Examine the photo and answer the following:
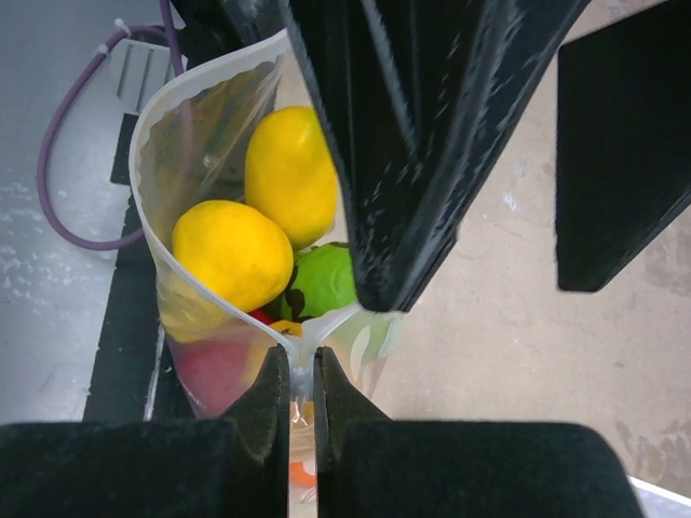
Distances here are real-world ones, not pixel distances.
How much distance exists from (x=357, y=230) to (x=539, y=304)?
415mm

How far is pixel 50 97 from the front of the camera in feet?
1.274

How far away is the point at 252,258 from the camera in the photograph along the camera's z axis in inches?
10.17

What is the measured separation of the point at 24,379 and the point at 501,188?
46.2cm

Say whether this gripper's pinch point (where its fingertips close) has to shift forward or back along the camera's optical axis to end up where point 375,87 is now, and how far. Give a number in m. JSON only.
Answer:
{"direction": "back", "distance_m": 0.053}

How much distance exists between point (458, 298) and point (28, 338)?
37.0 cm

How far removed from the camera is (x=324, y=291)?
0.904 ft

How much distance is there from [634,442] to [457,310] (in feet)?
0.706

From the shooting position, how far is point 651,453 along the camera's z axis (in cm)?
46.6

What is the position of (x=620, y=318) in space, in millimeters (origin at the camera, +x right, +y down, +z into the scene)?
(276, 61, 491)

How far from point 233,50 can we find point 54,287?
0.232 meters

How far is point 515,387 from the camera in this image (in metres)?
0.446

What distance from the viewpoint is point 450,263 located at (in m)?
0.457

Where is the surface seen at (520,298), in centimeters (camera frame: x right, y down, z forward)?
(16.9, 3.8, 46.8)

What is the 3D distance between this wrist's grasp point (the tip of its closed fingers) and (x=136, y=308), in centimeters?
27.3

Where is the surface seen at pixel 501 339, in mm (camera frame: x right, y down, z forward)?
(146, 76, 453)

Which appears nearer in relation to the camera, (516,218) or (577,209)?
(577,209)

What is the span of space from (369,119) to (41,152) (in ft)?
1.261

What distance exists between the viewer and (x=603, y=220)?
134mm

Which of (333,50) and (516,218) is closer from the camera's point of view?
(333,50)

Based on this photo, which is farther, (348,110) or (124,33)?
(124,33)

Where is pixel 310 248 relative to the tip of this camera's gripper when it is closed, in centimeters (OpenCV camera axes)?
(-1.1, -3.5, 16.8)

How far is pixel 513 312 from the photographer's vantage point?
462 mm

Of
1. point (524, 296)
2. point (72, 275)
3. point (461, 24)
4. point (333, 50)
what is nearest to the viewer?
point (461, 24)

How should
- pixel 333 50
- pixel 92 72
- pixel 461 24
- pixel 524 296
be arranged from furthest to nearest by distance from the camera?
pixel 524 296
pixel 92 72
pixel 333 50
pixel 461 24

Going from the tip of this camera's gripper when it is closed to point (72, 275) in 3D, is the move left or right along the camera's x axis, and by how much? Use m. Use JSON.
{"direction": "left", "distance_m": 0.208}

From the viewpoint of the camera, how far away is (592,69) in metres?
0.137
